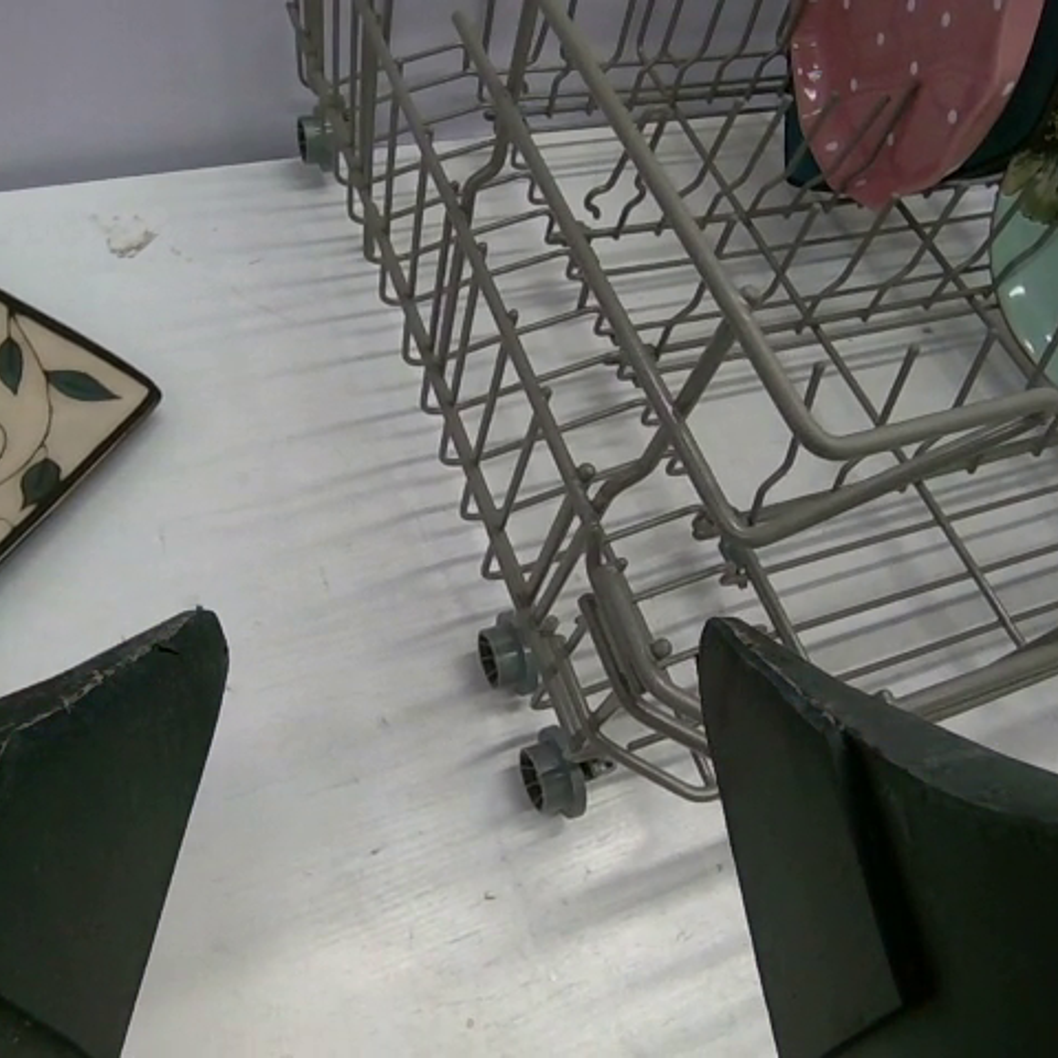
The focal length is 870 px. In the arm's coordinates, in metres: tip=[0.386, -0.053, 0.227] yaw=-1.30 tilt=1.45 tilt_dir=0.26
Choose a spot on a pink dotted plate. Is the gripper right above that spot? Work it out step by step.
Pink dotted plate: pixel (904, 82)
Spot straight below the gripper: (395, 879)
Error right in the image ≈ 0.230 m
Error up in the image ≈ 0.369 m
Image right, in the arm's axes = (cos(yaw), sin(yaw)) = (cos(-1.30), sin(-1.30)) = (0.267, -0.964)
Image up, in the arm's axes = (-sin(yaw), cos(yaw)) = (0.964, 0.267)
Move = error right × image right + error up × image up = 0.230 × (0.267, -0.964) + 0.369 × (0.964, 0.267) = (0.417, -0.123) m
Goal = tip + move = (0.386, -0.053) + (0.417, -0.123) = (0.803, -0.176) m
Distance to move = √(0.417² + (-0.123)²) = 0.435 m
Lined up (within 0.02 m)? 0.435 ≥ 0.02, so no
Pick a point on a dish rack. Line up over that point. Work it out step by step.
Dish rack: pixel (757, 428)
Spot straight below the gripper: (395, 879)
Error right in the image ≈ 0.178 m
Error up in the image ≈ 0.232 m
Image right, in the arm's axes = (cos(yaw), sin(yaw)) = (cos(-1.30), sin(-1.30)) = (0.267, -0.964)
Image up, in the arm's axes = (-sin(yaw), cos(yaw)) = (0.964, 0.267)
Move = error right × image right + error up × image up = 0.178 × (0.267, -0.964) + 0.232 × (0.964, 0.267) = (0.271, -0.110) m
Goal = tip + move = (0.386, -0.053) + (0.271, -0.110) = (0.657, -0.163) m
Distance to move = √(0.271² + (-0.110)²) = 0.292 m
Lined up already (within 0.02 m)? 0.292 ≥ 0.02, so no
